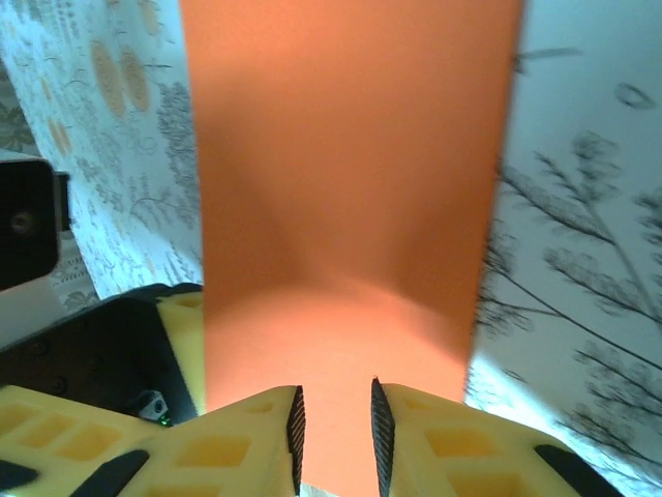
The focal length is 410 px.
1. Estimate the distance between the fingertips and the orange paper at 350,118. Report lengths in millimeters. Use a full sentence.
From the fingertips, the distance to the orange paper at 350,118 comes to 67 mm.
